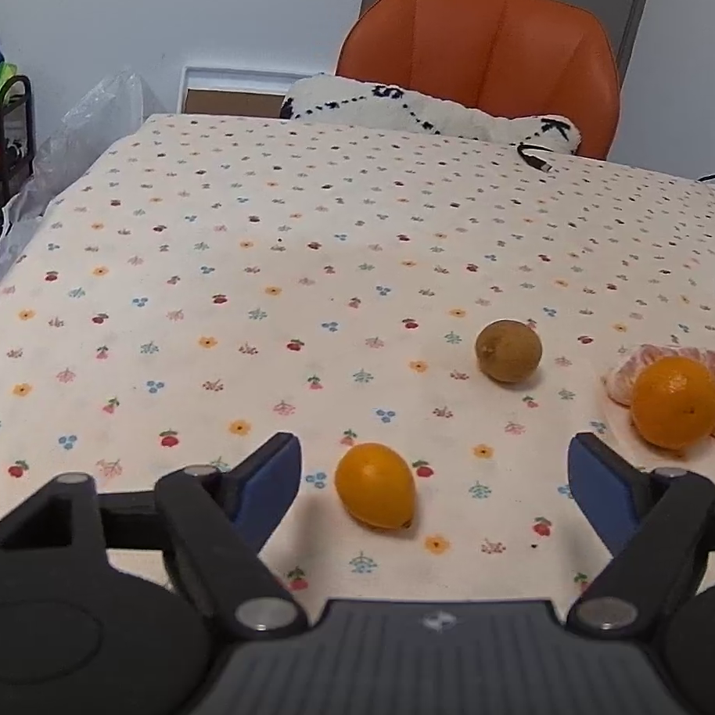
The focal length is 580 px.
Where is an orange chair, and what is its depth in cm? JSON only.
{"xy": [483, 58], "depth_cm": 96.7}
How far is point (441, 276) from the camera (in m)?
0.318
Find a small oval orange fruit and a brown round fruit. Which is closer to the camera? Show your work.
Small oval orange fruit: pixel (375, 484), depth ≈ 16.9 cm
Brown round fruit: pixel (508, 351), depth ≈ 24.1 cm
Comparison: 16.9 < 24.1
Closer to the camera: small oval orange fruit
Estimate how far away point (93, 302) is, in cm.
23.4
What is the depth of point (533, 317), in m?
0.300
